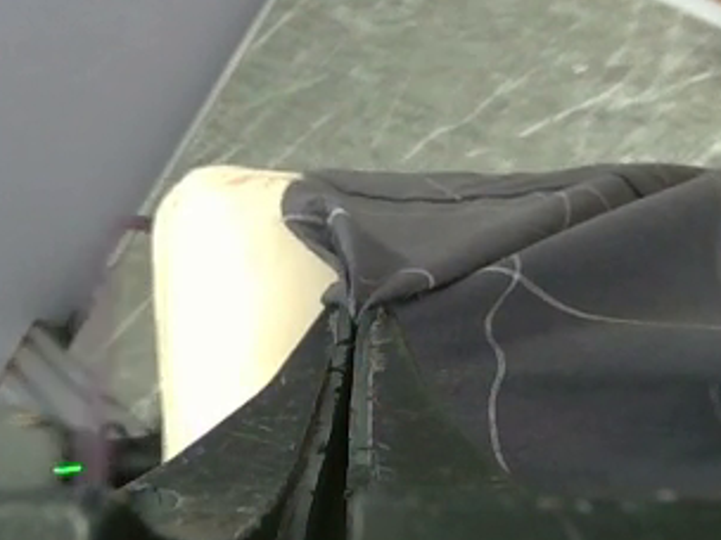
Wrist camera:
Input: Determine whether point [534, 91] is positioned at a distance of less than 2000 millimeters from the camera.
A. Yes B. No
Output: A. Yes
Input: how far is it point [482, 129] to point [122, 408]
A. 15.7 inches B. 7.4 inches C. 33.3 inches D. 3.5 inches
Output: A. 15.7 inches
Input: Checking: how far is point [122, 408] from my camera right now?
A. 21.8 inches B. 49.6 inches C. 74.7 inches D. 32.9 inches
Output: D. 32.9 inches
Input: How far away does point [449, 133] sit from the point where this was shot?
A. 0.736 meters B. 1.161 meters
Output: A. 0.736 meters
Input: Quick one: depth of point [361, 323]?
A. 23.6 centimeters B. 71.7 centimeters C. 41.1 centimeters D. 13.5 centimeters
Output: D. 13.5 centimeters
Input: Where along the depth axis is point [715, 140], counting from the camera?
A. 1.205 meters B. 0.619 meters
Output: B. 0.619 meters
